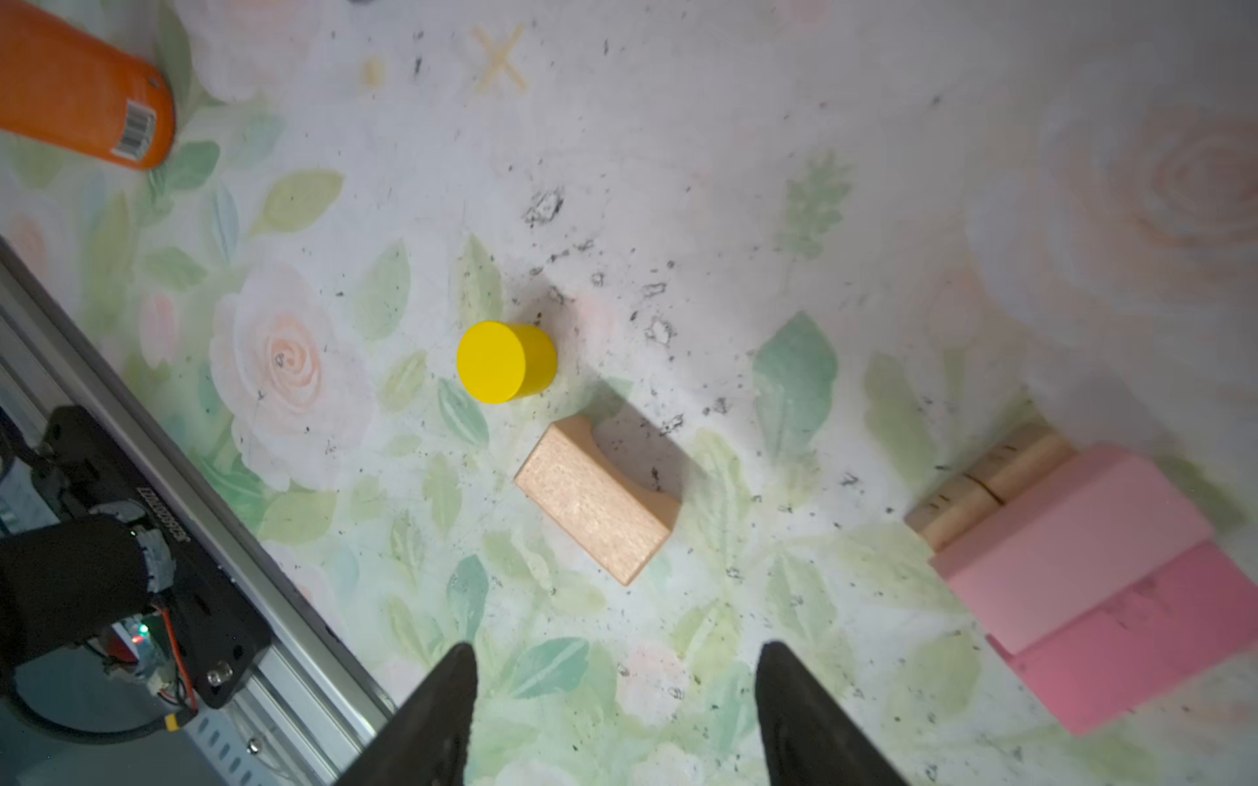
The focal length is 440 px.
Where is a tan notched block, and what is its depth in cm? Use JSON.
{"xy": [618, 517], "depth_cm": 16.4}
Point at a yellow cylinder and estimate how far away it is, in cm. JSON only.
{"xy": [508, 361], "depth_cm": 16.7}
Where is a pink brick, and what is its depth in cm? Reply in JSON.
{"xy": [1103, 522], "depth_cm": 12.5}
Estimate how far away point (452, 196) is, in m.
0.20
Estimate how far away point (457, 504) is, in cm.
21.8
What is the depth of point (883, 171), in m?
0.15
